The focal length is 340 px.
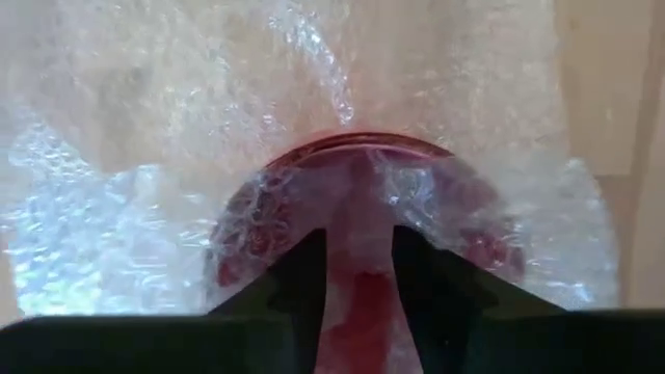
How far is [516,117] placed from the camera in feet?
0.602

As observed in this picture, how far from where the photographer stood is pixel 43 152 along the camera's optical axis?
0.615ft

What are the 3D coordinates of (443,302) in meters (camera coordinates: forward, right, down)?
(0.070, 0.023, 0.024)

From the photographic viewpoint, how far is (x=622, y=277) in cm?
20.1

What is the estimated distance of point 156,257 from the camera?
0.649 feet

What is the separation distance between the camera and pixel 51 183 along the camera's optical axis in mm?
191

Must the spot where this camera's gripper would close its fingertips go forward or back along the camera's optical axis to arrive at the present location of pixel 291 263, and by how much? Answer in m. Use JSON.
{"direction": "back", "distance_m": 0.034}

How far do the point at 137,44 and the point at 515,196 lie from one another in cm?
22.0

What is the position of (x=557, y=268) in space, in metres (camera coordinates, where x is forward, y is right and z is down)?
(0.197, 0.133, 0.047)

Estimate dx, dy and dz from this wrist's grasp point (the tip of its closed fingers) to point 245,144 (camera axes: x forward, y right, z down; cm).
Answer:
(7.6, -5.8, -4.2)

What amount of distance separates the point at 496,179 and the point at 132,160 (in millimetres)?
203

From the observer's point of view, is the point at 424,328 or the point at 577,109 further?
the point at 577,109

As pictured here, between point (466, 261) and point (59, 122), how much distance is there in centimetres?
21.6

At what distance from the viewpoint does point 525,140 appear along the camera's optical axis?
0.608 feet

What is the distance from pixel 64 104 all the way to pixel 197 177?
81 mm

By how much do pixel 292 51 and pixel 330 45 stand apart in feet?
0.067

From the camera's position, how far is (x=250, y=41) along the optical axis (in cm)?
17.4

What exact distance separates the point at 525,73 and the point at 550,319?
175 mm

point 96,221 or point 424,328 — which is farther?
point 96,221

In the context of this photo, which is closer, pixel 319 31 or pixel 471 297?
pixel 471 297

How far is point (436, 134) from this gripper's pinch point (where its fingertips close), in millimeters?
100

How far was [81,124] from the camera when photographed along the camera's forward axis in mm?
184

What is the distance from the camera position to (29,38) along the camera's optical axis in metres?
0.175

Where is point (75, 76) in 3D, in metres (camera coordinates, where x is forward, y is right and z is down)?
(0.178, -0.137, -0.060)

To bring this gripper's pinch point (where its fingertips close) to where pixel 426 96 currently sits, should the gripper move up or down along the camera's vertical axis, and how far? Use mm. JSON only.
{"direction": "up", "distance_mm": 68}
